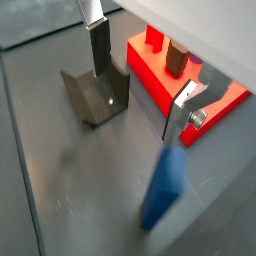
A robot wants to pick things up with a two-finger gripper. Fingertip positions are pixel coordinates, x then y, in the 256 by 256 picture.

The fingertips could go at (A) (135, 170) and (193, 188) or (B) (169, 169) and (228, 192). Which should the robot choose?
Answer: A

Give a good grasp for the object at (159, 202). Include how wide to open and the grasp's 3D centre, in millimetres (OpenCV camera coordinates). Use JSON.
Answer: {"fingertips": [[142, 177], [186, 189]], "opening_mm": 45, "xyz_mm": [39, 42, 158]}

